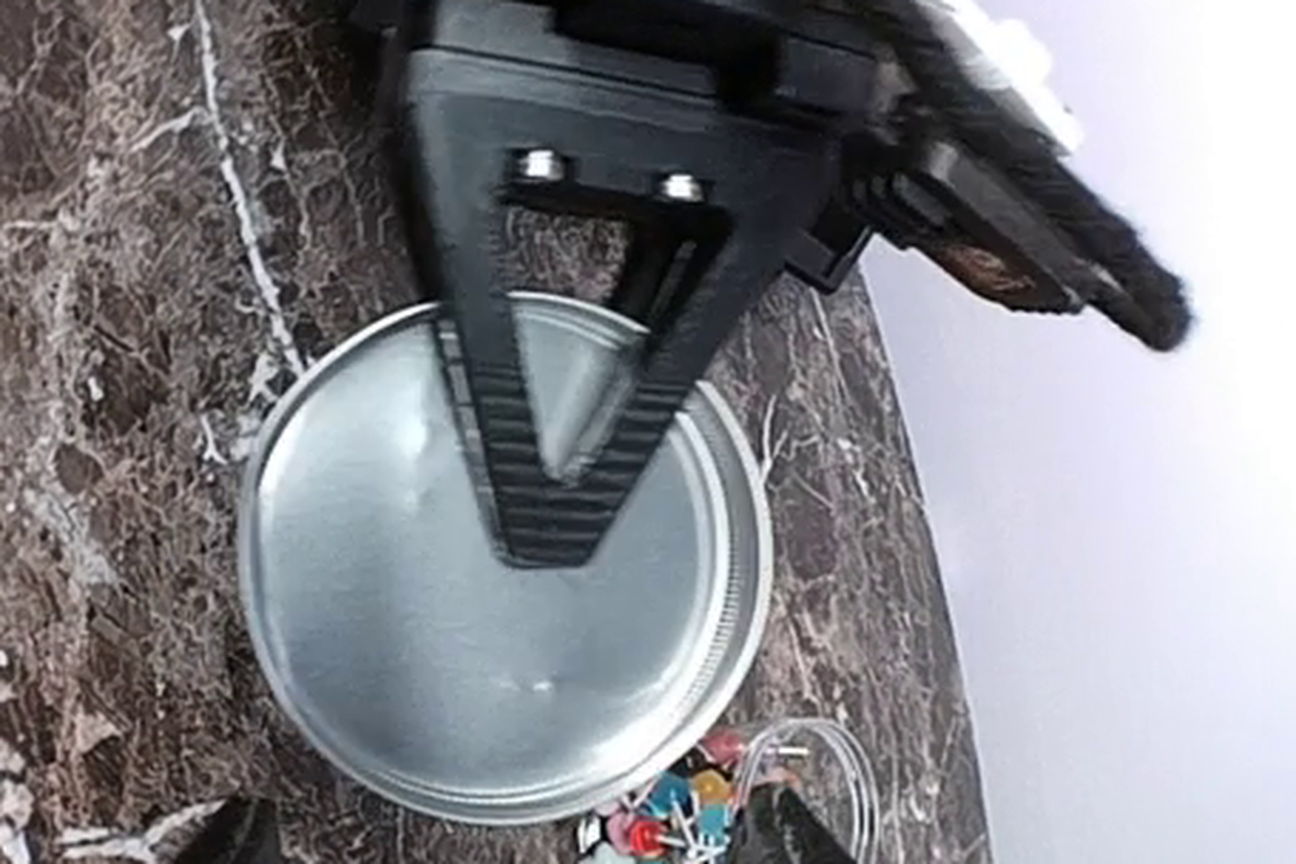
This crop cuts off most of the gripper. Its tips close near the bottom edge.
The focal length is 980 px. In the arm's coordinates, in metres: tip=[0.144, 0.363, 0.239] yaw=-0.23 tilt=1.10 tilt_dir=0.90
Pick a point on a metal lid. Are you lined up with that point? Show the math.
Metal lid: pixel (487, 692)
Where the gripper would land if lowered vertically: (29, 789)
Gap right in the picture ≈ 0.034 m
Gap up in the picture ≈ 0.023 m
Picture right, in the arm's axes = (cos(yaw), sin(yaw)) = (cos(-0.23), sin(-0.23)) = (0.974, -0.228)
Picture up, in the arm's axes = (-sin(yaw), cos(yaw)) = (0.228, 0.974)
Move = gap right × picture right + gap up × picture up = 0.034 × (0.974, -0.228) + 0.023 × (0.228, 0.974) = (0.038, 0.015) m
Goal = tip + move = (0.144, 0.363) + (0.038, 0.015) = (0.182, 0.378) m
Length of the move = √(0.038² + 0.015²) = 0.041 m
Lined up (within 0.02 m)? 0.041 ≥ 0.02, so no
